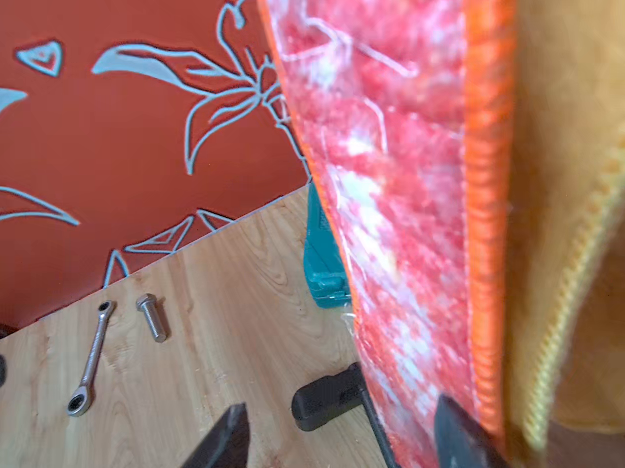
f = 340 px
[request] Measure the spot at (408,421) to the small wrench located at (92,362), straight line. (Unit: inches)
[reply] 15.8 inches
[request] Measure the bolt located at (152,317) to the spot at (57,169), straight line. (Unit: inches)
[reply] 8.6 inches
[request] Measure the spot at (606,464) to the spot at (300,415), straight line. (Unit: inches)
[reply] 9.6 inches
[request] Measure the spot at (114,288) to the spot at (271,119), straight line. (Unit: inches)
[reply] 12.8 inches
[request] I want to know how far the spot at (408,421) is from the camera. (Unit: inches)
[reply] 5.7 inches
[request] I need to know if the small wrench located at (92,362) is closer than 10 inches to the camera. Write 1 for yes and 0 for no.
[reply] 0
[request] Identify the one closer to the camera: the bolt located at (152,317) or the spot at (271,119).
[reply] The bolt located at (152,317)
[request] Estimate depth: the spot at (606,464). (Unit: inches)
[reply] 9.6 inches
